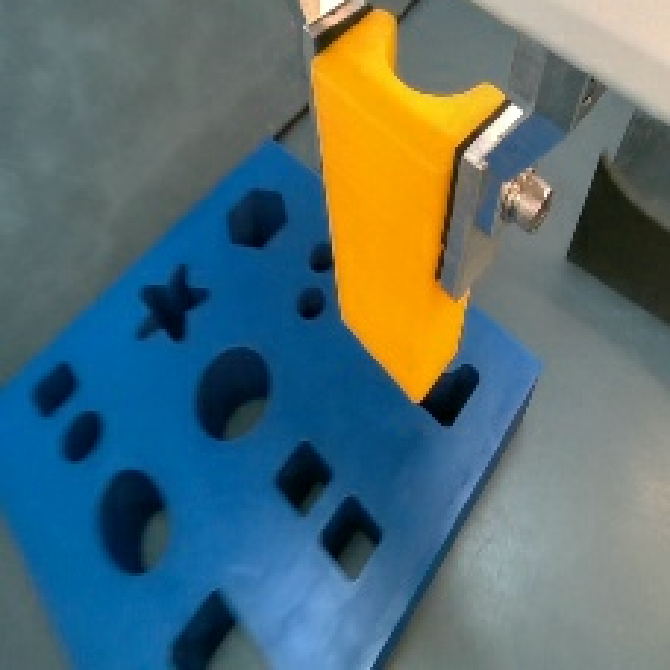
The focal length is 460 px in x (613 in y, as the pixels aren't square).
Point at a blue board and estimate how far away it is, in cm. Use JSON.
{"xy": [218, 401], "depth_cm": 28.2}
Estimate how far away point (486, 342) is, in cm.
25.8
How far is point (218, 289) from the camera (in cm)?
28.8
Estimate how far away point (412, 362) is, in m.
0.171
